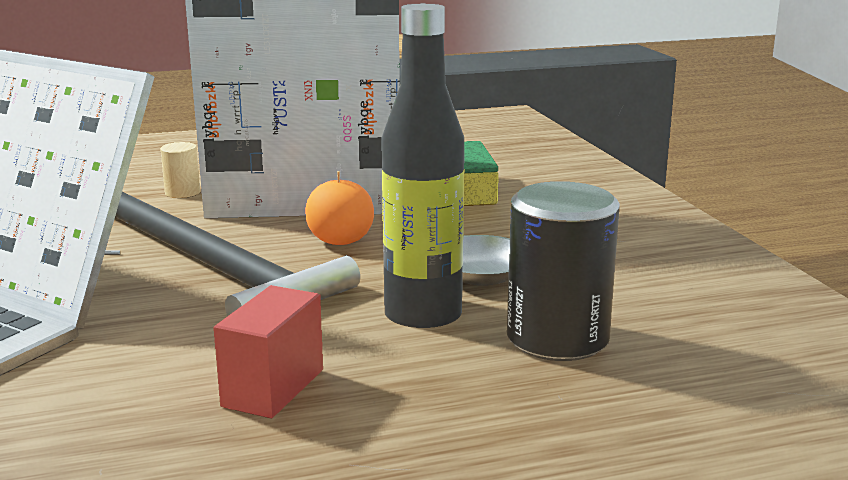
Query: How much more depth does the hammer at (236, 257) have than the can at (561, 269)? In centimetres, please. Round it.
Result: ~14 cm
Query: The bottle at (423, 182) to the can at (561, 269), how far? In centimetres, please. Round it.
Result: ~12 cm
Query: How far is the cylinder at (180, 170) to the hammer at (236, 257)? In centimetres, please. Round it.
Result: ~23 cm
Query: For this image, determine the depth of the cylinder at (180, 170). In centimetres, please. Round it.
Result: ~102 cm
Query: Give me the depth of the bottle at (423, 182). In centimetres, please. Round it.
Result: ~71 cm
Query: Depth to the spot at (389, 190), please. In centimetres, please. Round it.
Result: ~72 cm
